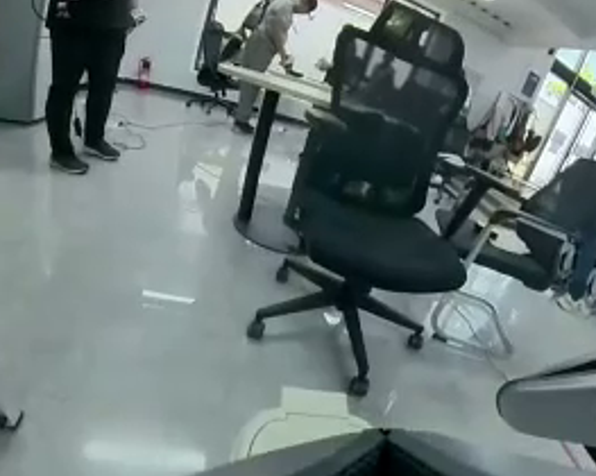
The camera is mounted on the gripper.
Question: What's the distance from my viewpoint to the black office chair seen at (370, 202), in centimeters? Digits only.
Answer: 121.1

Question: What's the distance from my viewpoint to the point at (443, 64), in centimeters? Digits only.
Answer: 106.9

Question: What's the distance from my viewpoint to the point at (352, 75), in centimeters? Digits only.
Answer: 108.3

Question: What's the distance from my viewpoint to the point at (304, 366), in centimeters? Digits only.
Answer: 105.3

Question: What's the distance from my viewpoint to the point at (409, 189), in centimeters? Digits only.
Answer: 121.0

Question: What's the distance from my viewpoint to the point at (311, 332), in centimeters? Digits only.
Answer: 120.7

